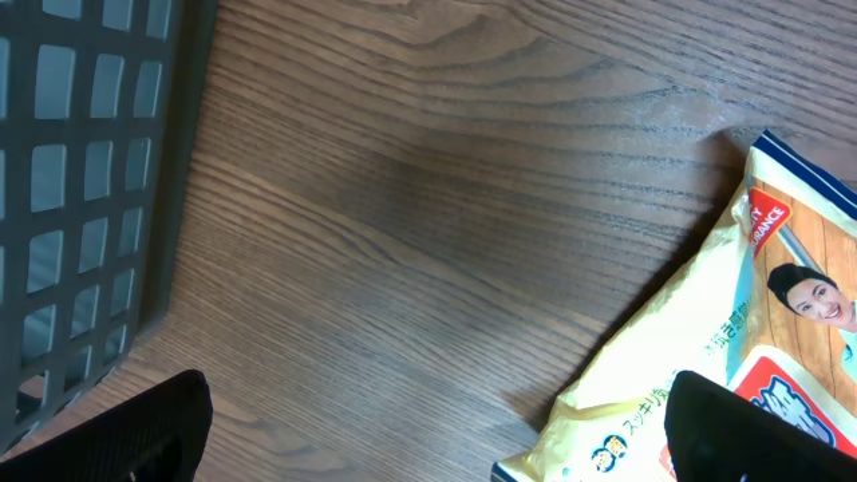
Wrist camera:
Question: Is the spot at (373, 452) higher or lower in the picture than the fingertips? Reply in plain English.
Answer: The spot at (373, 452) is lower in the picture.

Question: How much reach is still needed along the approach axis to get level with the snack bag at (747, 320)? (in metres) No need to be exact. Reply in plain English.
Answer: For the fingertips to be even with the snack bag at (747, 320), the arm must advance 0.08m.

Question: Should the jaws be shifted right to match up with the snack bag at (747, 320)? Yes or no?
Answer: Yes.

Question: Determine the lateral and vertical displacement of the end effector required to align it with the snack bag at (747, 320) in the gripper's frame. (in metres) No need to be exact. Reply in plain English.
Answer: The sideways and vertical offset from the gripper's axis to the snack bag at (747, 320) is 0.14m right and 0.04m down.

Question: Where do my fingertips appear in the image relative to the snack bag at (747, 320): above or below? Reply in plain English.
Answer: The fingertips appear below the snack bag at (747, 320) in the image.

